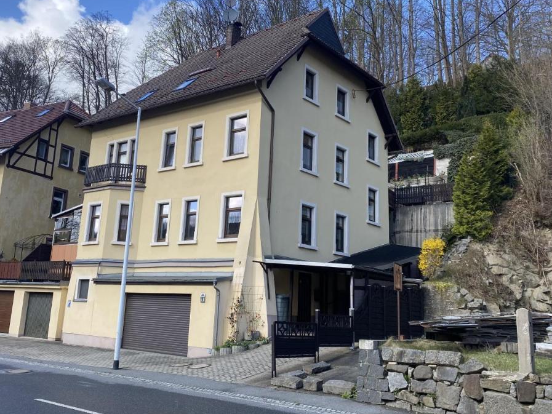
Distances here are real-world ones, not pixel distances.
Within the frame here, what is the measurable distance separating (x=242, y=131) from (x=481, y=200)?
424 inches

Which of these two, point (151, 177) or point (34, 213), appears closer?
point (151, 177)

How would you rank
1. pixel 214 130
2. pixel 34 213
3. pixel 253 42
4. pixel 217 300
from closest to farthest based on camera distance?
pixel 217 300 → pixel 214 130 → pixel 253 42 → pixel 34 213

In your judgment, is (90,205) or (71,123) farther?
(71,123)

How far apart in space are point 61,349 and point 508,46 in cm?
3334

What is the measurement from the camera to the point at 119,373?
51.2 feet

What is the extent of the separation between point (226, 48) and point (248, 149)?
966cm

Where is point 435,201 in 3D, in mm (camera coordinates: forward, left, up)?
(28381, -8028, 301)

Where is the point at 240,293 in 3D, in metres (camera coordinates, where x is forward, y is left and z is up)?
(19.65, 1.27, -3.05)

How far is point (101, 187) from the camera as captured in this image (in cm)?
2470

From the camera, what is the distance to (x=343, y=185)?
1002 inches

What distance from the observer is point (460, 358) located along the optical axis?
395 inches

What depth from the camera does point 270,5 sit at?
4408 centimetres

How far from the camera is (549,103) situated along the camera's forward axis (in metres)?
26.3

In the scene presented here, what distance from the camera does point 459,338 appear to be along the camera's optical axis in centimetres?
1513

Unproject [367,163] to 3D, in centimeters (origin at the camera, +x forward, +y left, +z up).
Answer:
(2766, -454, 218)

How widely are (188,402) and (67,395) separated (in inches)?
95.0

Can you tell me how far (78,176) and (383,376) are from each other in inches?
1152

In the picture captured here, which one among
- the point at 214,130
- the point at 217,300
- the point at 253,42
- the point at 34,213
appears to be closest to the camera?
the point at 217,300

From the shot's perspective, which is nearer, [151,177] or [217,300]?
[217,300]

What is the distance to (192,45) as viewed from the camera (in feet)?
146

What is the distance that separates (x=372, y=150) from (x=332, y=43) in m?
5.79

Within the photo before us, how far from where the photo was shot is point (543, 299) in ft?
70.9
